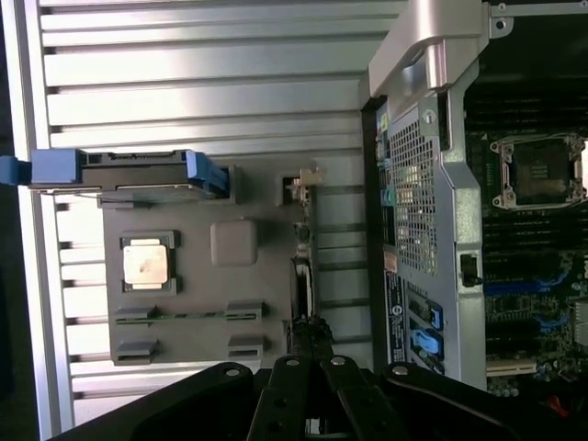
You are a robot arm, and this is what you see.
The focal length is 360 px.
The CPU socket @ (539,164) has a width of 82 millimetres.
